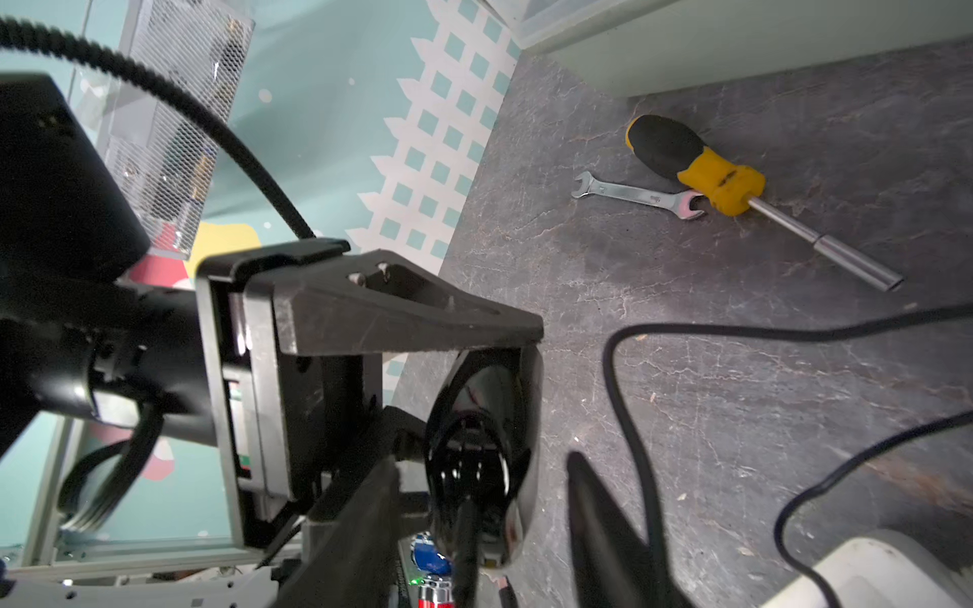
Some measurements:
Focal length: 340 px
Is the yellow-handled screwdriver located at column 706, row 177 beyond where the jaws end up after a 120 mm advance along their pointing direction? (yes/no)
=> Yes.
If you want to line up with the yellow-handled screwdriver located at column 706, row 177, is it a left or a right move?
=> right
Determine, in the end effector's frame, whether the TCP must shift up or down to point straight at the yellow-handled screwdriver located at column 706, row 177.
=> up
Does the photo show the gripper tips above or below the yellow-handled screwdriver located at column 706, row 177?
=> Below.
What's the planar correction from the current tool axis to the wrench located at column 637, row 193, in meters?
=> right: 0.127, up: 0.033
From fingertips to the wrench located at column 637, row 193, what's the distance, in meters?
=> 0.256
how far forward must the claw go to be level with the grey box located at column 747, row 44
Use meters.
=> 0.170
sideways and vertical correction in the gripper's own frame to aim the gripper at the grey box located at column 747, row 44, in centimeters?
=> right: 15.1, up: 12.0
